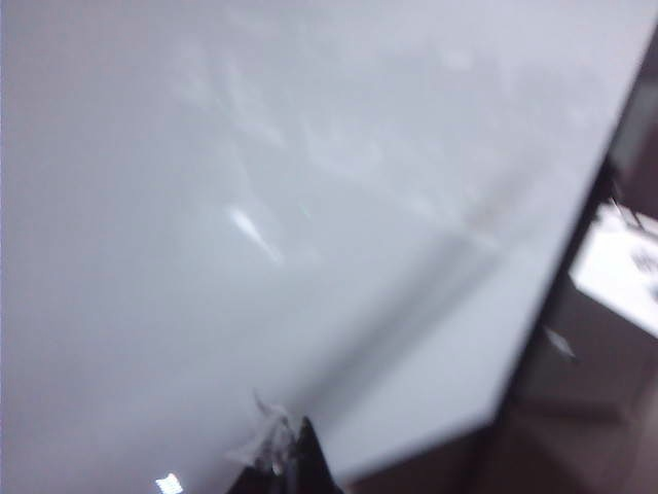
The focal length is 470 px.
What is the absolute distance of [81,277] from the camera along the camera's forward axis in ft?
1.108

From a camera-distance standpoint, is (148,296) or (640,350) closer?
(148,296)

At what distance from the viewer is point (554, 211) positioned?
63.3 centimetres

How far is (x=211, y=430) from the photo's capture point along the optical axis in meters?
0.471

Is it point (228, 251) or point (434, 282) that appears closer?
point (228, 251)

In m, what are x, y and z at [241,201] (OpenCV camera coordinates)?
(-0.078, -0.038, 0.378)

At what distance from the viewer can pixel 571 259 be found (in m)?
0.687

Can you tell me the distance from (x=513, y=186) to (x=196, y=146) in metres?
0.384

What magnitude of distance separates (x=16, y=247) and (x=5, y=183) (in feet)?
0.142

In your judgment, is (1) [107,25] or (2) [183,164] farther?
(2) [183,164]

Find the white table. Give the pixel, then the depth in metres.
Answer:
(617, 268), 1.327 metres

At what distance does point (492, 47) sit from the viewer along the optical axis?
0.456 metres

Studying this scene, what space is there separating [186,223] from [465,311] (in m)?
0.405

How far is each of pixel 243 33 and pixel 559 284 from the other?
0.588 meters

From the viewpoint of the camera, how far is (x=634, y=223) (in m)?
1.434

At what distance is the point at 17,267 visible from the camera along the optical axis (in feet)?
1.030

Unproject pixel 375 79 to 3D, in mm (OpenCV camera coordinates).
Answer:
(33, -145, 402)

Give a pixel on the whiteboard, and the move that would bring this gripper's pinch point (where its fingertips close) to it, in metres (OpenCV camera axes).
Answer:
[257,206], offset (-0.058, -0.073, 0.294)

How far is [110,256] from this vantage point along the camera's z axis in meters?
0.342
